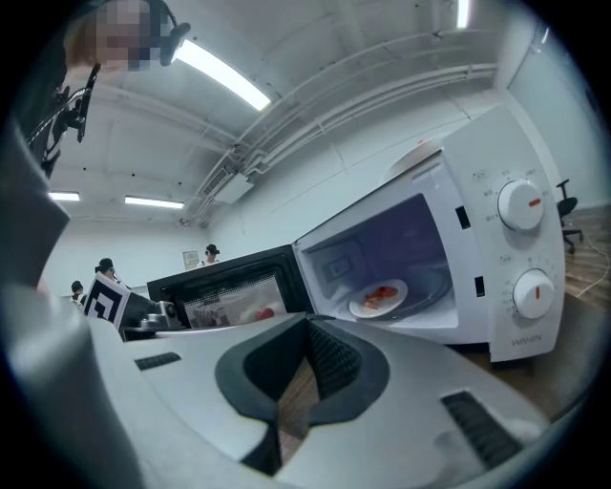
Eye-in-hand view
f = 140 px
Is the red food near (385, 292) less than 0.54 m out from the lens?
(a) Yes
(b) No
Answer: (a) Yes
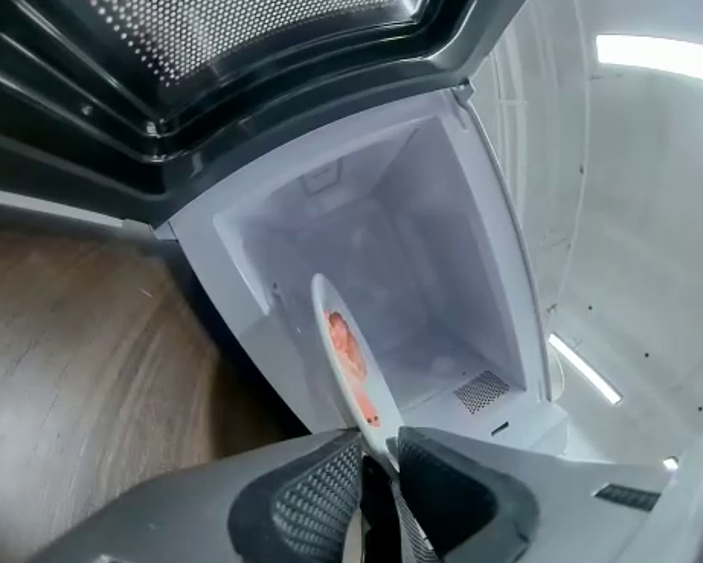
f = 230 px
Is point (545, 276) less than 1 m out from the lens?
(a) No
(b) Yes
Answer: (a) No
